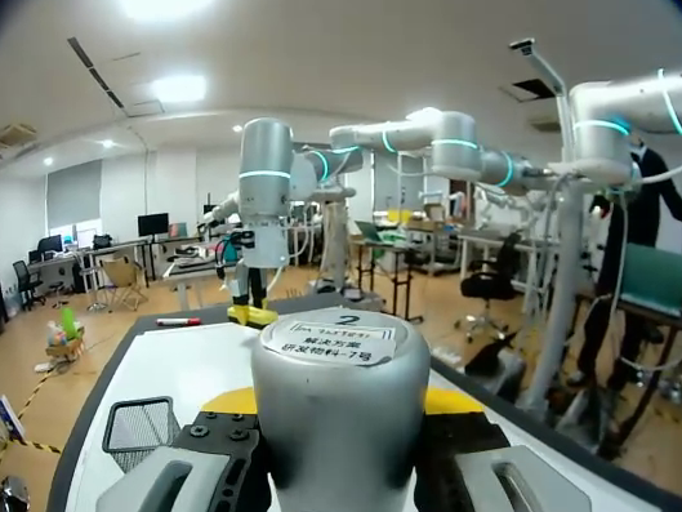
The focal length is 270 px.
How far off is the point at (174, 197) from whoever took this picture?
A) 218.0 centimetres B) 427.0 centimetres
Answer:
B
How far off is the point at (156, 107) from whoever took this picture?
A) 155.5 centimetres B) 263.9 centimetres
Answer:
B
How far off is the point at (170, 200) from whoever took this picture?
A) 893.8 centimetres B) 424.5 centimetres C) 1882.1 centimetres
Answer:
B
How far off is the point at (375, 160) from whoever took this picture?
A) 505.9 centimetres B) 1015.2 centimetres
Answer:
A
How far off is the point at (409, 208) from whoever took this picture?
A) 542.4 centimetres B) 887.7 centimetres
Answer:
A
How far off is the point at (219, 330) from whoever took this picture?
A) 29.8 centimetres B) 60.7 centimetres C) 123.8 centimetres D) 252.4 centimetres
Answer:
B
